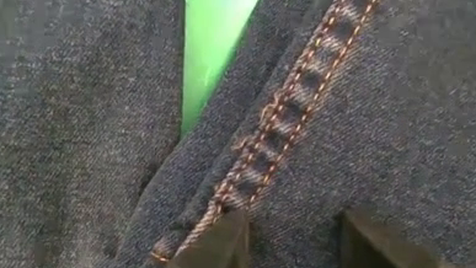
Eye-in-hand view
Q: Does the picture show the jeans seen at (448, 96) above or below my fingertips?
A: Above.
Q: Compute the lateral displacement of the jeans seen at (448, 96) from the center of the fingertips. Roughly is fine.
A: Right: 2 inches.
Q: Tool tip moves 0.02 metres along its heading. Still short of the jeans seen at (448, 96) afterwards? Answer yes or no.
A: Yes.
